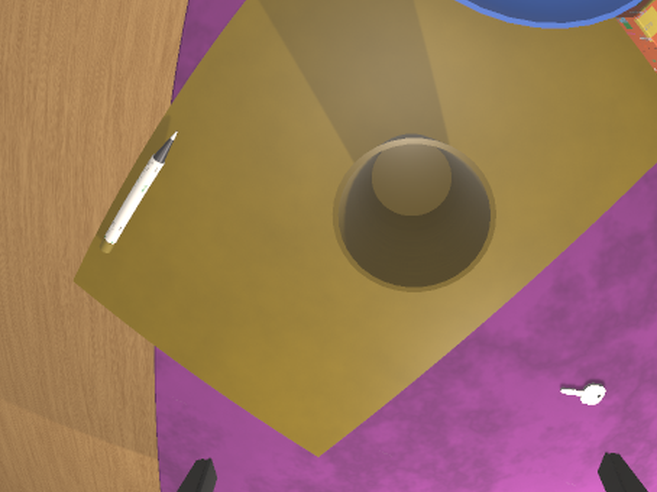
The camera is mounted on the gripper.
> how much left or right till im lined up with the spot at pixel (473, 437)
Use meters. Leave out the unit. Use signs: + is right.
+0.08
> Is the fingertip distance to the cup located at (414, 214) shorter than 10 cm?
no
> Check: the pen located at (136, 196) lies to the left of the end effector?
yes
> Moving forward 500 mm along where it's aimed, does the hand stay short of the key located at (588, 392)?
no
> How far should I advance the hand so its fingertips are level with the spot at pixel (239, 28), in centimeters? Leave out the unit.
25
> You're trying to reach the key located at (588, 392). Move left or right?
right
